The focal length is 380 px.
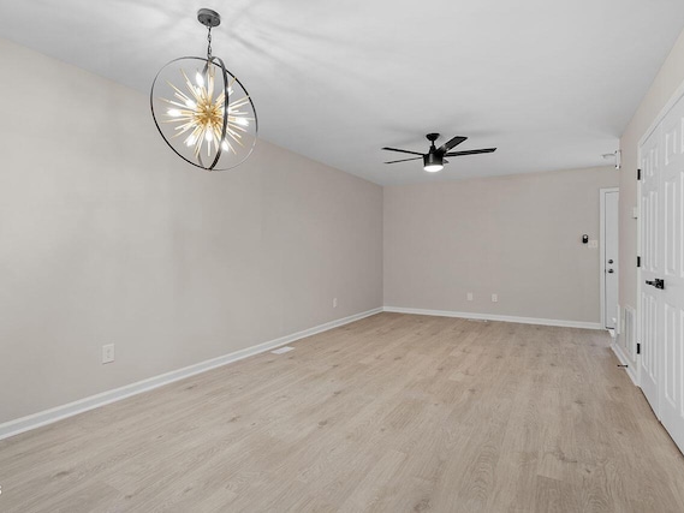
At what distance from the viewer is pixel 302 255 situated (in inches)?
196

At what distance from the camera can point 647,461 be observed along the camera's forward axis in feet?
6.54

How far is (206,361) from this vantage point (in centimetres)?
361

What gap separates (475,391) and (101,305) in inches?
116

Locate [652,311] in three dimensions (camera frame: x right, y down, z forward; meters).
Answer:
(2.27, 0.40, 2.75)

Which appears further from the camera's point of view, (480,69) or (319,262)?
(319,262)

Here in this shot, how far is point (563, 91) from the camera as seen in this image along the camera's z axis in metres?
3.01

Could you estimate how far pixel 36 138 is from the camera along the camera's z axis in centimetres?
248

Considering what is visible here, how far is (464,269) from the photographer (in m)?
6.45

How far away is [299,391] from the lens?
3.07 m

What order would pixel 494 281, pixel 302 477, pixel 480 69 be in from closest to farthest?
pixel 302 477 < pixel 480 69 < pixel 494 281

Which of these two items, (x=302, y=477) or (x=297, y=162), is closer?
(x=302, y=477)

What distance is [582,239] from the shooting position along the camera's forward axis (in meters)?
5.57

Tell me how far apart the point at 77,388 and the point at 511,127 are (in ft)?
14.4

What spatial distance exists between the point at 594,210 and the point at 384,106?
4.00 m

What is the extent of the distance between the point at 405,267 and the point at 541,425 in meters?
4.65

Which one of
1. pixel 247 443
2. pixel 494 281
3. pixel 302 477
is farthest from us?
pixel 494 281

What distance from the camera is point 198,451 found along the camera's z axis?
215 centimetres

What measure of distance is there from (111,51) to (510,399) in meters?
3.71

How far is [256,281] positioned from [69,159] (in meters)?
2.08

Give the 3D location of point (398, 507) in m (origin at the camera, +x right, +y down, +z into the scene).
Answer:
(0.25, 1.10, 1.66)

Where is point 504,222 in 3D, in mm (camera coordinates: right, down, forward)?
(2643, -547, 6137)

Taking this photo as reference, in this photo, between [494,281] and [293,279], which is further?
[494,281]
